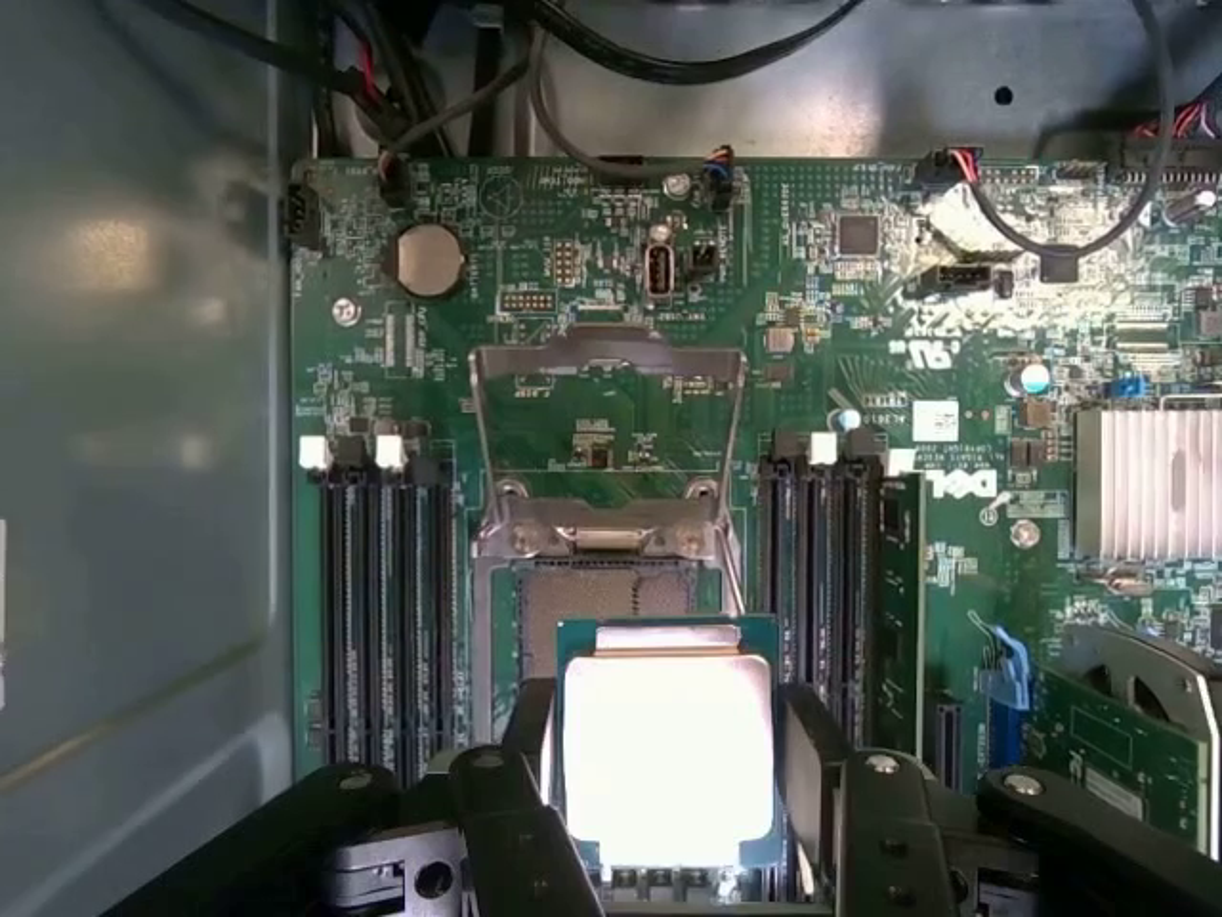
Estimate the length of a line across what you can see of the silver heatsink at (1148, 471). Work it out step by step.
Real size: about 4.1 cm
Edge pixels: (1148, 411), (1148, 558)
Size in pixels = 558 - 411 = 147 px
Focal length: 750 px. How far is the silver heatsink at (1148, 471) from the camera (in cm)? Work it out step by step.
Depth = focal length * real size / size in pixels = 750 * 4.1 / 147 = 20.9 cm
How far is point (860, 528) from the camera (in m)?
0.21
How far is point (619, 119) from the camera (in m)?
0.23
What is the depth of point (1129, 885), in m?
0.08
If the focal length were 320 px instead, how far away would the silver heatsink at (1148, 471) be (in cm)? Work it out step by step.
Depth = focal length * real size / size in pixels = 320 * 4.1 / 147 = 8.9 cm
